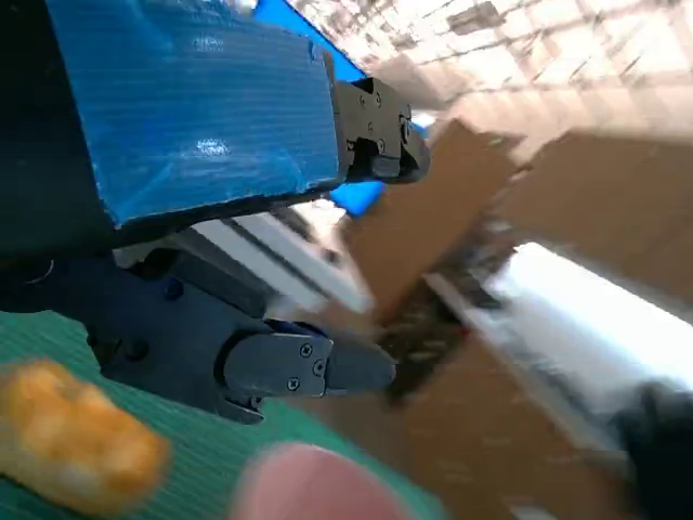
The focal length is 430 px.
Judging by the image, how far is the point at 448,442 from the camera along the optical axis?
210.6 cm

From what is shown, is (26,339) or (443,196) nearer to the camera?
(26,339)

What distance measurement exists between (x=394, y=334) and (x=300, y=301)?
2.133 metres

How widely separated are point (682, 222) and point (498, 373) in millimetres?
1159

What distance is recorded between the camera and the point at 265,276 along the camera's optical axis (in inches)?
45.53

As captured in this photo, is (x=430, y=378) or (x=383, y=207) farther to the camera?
(x=383, y=207)

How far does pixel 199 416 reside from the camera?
15.75 inches

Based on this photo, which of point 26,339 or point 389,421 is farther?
point 389,421

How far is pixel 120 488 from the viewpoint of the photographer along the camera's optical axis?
0.250 metres

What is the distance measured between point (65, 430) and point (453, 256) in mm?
3532

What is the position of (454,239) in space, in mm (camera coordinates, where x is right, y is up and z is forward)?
(928, 193, 3619)

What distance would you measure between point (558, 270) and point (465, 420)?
119.5 cm

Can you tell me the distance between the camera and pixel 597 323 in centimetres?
225.2

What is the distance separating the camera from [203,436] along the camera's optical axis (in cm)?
38.2

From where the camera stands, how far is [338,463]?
336mm

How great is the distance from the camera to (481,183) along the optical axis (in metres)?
3.640

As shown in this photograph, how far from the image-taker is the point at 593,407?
198.5 centimetres

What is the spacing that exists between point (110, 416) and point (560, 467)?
5.986 feet

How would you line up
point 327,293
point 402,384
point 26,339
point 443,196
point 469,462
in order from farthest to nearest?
1. point 443,196
2. point 402,384
3. point 469,462
4. point 327,293
5. point 26,339

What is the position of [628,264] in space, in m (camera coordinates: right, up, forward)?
(1.452, -0.012, 2.156)

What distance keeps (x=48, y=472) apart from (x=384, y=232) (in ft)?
12.456

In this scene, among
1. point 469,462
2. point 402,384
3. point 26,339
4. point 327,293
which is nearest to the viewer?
point 26,339

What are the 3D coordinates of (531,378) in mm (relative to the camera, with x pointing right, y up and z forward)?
(895, -558, 2034)
